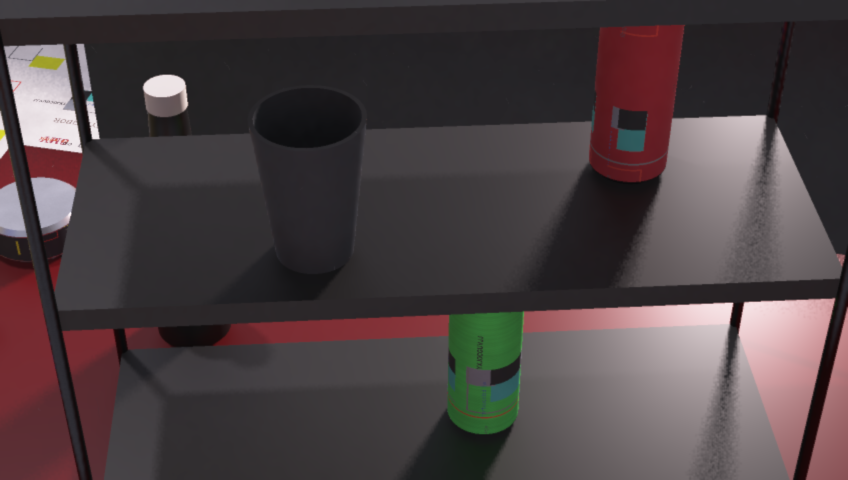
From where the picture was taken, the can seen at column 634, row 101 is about 93.6 cm away.
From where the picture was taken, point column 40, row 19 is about 75.6 cm away.
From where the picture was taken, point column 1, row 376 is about 114.7 cm away.
